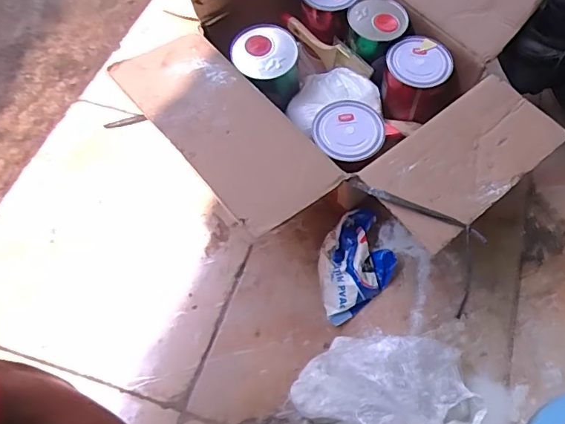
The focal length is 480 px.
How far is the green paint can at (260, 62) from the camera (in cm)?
75.4
